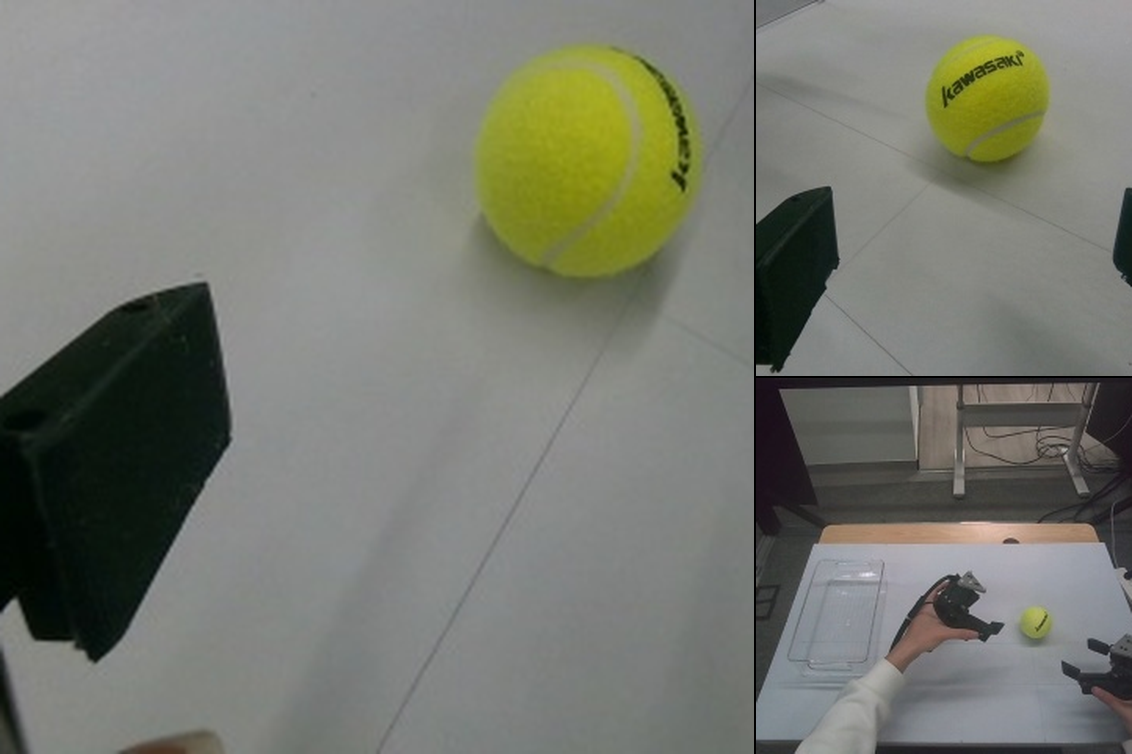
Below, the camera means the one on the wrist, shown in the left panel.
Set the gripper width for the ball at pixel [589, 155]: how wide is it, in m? approximately 0.063 meters
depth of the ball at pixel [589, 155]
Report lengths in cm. approximately 17.7 centimeters
